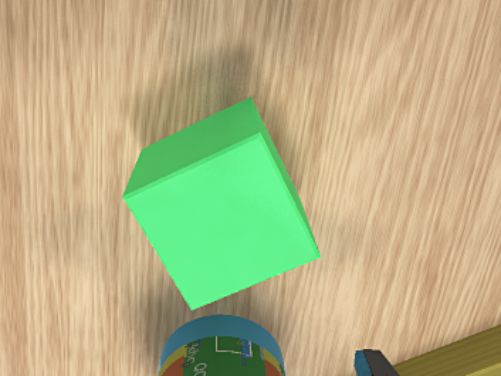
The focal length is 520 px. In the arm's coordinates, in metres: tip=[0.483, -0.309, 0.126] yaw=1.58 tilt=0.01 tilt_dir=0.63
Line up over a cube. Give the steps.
Cube: pixel (220, 206)
Going straight down, the gripper lands at: (185, 229)
Gap right in the picture ≈ 0.011 m
Gap up in the picture ≈ 0.009 m
Picture right, in the arm's axes = (cos(yaw), sin(yaw)) = (cos(1.58), sin(1.58)) = (-0.009, 1.000)
Picture up, in the arm's axes = (-sin(yaw), cos(yaw)) = (-1.000, -0.009)
Move = gap right × picture right + gap up × picture up = 0.011 × (-0.009, 1.000) + 0.009 × (-1.000, -0.009) = (-0.009, 0.011) m
New position = tip + move = (0.483, -0.309) + (-0.009, 0.011) = (0.474, -0.298) m
Length of the move = √((-0.009)² + 0.011²) = 0.014 m
Lined up before moving (within 0.02 m)? 0.014 < 0.02, so yes
